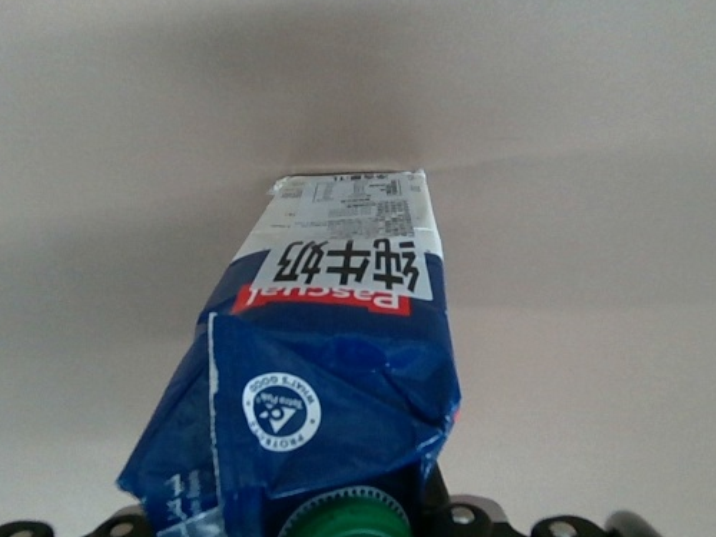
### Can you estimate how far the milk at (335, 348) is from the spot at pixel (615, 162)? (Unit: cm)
~20.4 cm

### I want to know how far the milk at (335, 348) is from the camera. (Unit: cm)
~12.6 cm

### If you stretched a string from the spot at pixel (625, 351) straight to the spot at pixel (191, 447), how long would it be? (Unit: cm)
~27.7 cm

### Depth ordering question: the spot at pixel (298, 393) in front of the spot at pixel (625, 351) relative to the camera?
yes

